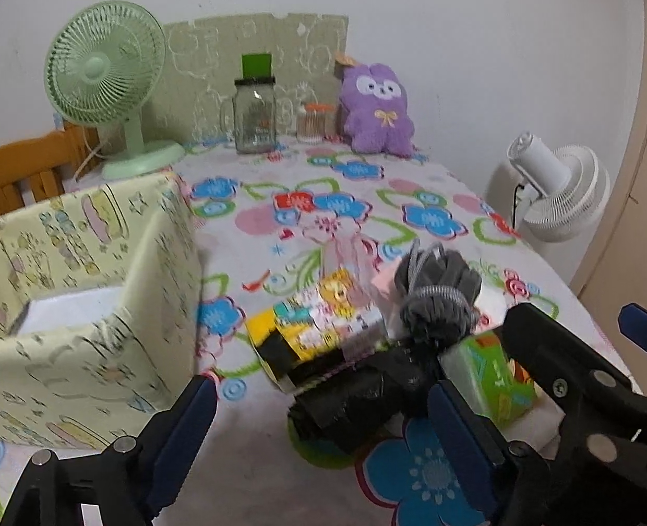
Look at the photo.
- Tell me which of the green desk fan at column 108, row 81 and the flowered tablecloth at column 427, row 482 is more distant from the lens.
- The green desk fan
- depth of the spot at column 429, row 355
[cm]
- Around 16.4 cm
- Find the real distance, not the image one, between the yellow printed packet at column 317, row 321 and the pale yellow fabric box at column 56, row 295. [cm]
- Around 24.0 cm
